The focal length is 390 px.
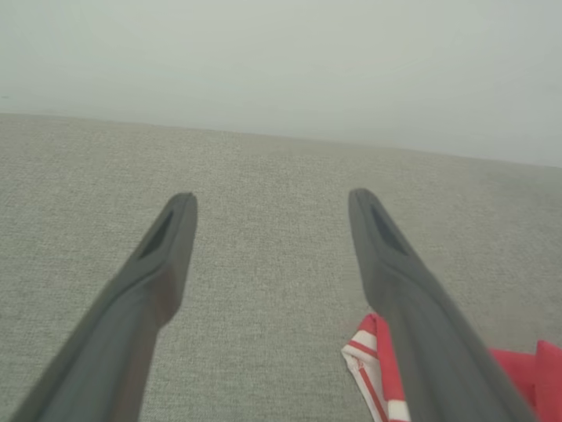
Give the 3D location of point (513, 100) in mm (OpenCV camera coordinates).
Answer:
(413, -197, 650)

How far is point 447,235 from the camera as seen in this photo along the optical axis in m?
0.358

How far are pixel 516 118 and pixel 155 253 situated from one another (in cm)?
77.1

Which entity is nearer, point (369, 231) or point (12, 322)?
point (369, 231)

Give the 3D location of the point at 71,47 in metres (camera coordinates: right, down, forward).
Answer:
(-0.323, -0.252, 0.571)

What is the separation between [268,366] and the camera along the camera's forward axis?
243 mm

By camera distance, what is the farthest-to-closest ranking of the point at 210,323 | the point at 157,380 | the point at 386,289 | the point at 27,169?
the point at 27,169, the point at 210,323, the point at 157,380, the point at 386,289

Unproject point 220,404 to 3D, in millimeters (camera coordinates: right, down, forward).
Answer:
(-34, 107, 224)

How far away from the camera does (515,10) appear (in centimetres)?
55.3

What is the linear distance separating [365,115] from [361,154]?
0.709 ft

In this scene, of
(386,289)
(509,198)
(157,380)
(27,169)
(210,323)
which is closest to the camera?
(386,289)

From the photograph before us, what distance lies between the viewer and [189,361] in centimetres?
23.9

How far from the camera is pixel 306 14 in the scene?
21.64 inches

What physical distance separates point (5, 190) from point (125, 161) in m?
0.104

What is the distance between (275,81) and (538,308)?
0.478m

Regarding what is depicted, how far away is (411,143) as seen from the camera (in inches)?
27.47

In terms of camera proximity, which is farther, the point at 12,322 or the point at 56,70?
the point at 56,70

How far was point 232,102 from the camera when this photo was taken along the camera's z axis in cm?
63.5

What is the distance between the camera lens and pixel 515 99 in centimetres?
65.0

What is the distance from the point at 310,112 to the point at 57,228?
1.490ft

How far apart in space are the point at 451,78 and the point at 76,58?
2.008ft

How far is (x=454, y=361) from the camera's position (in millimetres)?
62
